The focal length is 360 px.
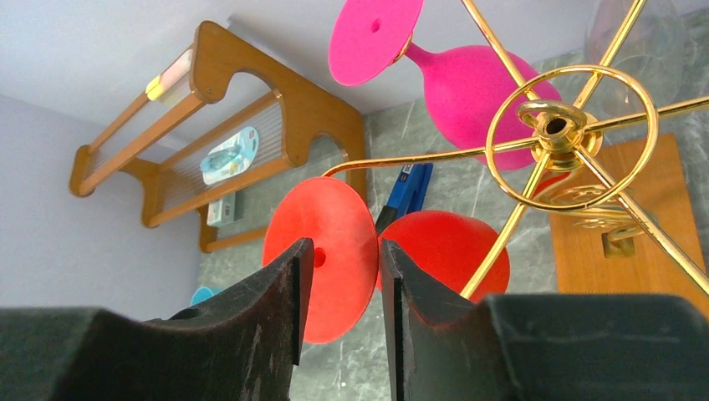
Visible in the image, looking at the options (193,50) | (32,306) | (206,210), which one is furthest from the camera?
(206,210)

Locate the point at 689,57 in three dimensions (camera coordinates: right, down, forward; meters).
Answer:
(0.341, -0.147, 0.373)

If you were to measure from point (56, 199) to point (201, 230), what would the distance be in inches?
11.19

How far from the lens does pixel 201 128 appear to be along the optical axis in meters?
0.704

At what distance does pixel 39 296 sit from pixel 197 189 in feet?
1.230

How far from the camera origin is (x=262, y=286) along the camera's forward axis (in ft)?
0.306

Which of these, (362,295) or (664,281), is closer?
(362,295)

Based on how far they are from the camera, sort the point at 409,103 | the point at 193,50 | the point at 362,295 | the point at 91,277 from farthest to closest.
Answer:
1. the point at 91,277
2. the point at 409,103
3. the point at 193,50
4. the point at 362,295

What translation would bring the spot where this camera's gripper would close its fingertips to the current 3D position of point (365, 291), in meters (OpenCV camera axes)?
(0.008, 0.020, 0.001)

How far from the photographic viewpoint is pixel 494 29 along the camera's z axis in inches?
16.98

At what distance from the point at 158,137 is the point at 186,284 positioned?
0.534 m

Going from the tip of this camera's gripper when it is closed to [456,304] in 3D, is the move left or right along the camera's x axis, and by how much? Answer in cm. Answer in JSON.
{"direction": "right", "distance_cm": 2.7}

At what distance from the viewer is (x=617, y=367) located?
3.1 cm

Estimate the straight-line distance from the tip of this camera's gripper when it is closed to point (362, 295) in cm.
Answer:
2.2

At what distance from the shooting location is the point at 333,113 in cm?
58.6

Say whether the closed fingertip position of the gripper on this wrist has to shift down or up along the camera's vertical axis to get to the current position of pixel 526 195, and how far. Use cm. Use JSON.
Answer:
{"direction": "up", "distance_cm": 2.0}

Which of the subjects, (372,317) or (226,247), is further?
(226,247)

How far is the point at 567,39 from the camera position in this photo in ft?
1.433

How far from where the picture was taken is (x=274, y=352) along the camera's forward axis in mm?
85

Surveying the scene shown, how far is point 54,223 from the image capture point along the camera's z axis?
28.25 inches

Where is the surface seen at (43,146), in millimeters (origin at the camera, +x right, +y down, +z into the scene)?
(-635, -105, 718)

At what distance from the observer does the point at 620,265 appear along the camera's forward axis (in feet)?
1.166

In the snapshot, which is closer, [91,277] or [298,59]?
[298,59]

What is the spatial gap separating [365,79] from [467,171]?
1.128ft

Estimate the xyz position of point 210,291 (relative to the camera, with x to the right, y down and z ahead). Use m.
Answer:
(-0.236, 0.145, 0.566)

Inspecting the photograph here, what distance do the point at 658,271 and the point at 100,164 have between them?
2.758ft

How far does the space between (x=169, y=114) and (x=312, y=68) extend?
0.680ft
